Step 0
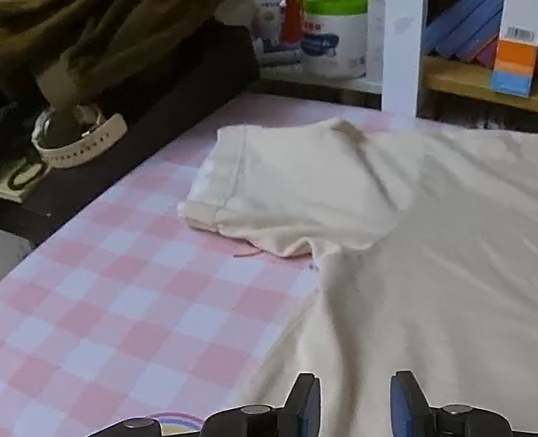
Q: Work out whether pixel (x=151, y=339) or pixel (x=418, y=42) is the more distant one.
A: pixel (x=418, y=42)
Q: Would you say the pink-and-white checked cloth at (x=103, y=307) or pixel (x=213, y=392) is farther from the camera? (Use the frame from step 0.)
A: the pink-and-white checked cloth at (x=103, y=307)
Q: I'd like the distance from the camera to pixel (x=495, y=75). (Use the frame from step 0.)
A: 48.4cm
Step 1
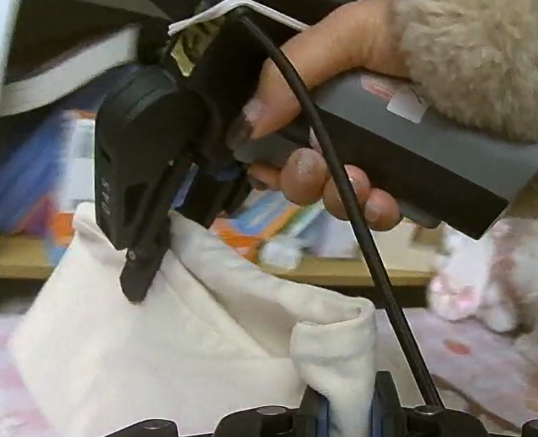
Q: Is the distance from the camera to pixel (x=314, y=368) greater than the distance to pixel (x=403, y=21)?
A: no
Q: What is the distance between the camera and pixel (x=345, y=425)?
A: 12.4cm
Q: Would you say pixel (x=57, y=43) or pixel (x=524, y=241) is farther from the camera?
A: pixel (x=524, y=241)
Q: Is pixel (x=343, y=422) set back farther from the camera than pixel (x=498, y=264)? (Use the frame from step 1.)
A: no
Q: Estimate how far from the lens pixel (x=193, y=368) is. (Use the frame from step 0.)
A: 28.1cm
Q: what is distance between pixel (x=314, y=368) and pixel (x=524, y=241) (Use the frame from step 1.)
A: 57.5cm
